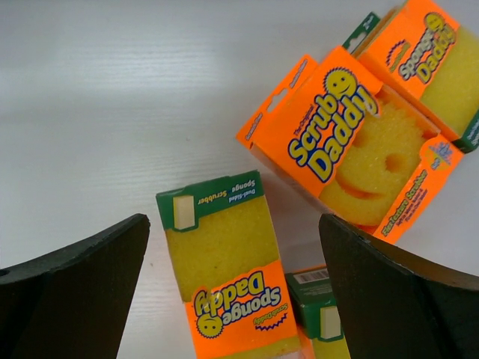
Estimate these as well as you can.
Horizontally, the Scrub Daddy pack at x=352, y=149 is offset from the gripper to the right.
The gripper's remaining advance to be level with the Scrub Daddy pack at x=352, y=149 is 3.3 inches.
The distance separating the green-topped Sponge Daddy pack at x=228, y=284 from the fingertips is 2.5 inches.
